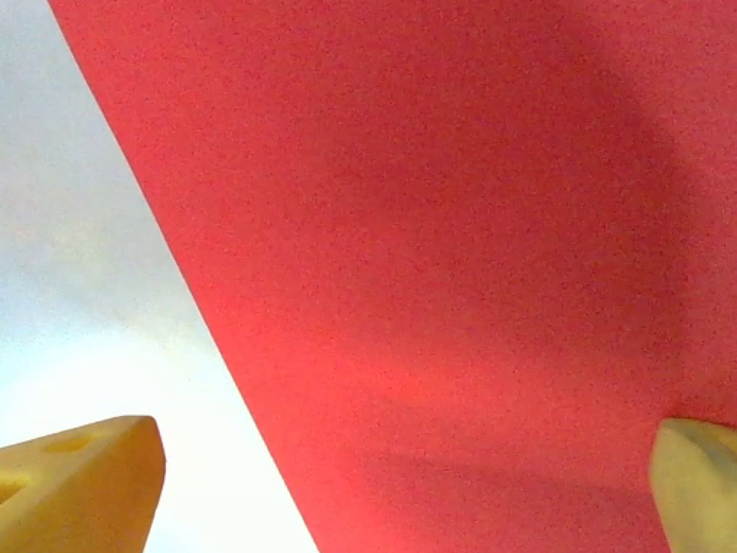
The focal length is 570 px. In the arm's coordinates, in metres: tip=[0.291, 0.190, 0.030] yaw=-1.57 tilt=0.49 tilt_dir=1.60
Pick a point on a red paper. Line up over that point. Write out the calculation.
Red paper: pixel (502, 173)
Spot straight below the gripper: (455, 380)
Gap right in the image ≈ 0.006 m
Gap up in the image ≈ 0.043 m
Image right, in the arm's axes = (cos(yaw), sin(yaw)) = (cos(-1.57), sin(-1.57)) = (0.001, -1.000)
Image up, in the arm's axes = (-sin(yaw), cos(yaw)) = (1.000, 0.001)
Move = gap right · image right + gap up · image up = 0.006 · (0.001, -1.000) + 0.043 · (1.000, 0.001) = (0.043, -0.006) m
Goal = tip + move = (0.291, 0.190) + (0.043, -0.006) = (0.334, 0.184) m
Distance to move = √(0.043² + (-0.006)²) = 0.043 m
Lined up already (within 0.02 m)? 0.043 ≥ 0.02, so no
